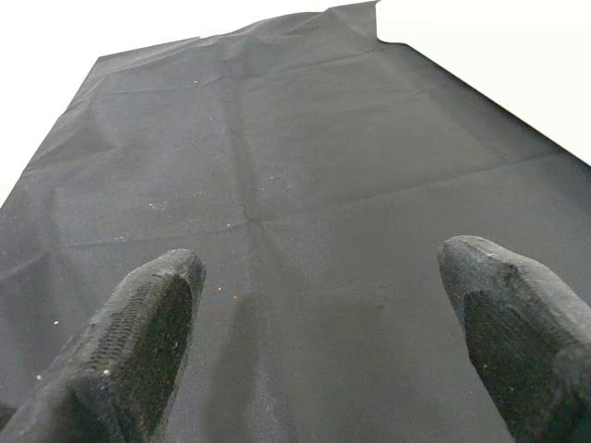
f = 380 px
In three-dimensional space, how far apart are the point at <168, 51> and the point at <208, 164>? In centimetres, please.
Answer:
28.3 centimetres.
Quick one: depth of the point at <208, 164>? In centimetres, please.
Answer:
30.7 centimetres.
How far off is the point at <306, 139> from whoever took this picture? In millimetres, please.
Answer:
316 millimetres.
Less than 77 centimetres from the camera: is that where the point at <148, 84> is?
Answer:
Yes.
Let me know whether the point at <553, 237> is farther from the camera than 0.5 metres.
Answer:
No.
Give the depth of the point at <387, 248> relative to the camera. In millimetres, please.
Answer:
229 millimetres.
